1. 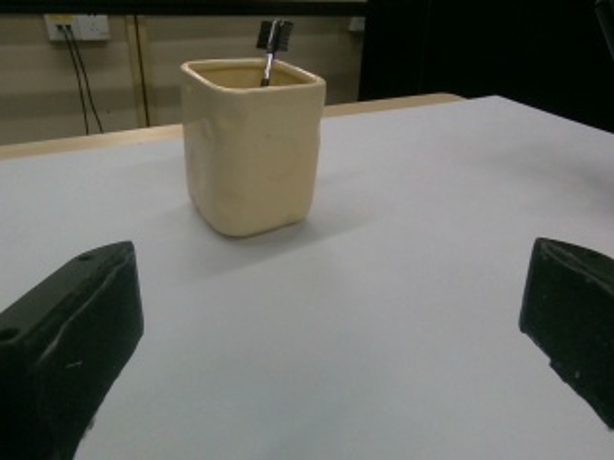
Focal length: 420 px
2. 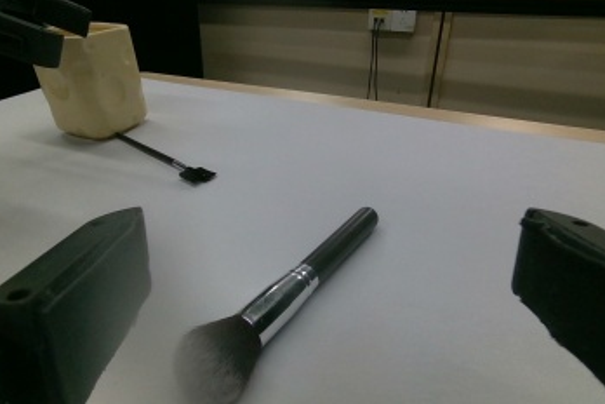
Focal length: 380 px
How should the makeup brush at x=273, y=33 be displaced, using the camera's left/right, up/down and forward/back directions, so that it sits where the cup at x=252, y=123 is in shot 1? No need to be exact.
left by 1 centimeter, down by 8 centimeters and back by 6 centimeters
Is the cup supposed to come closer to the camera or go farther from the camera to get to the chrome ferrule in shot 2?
closer
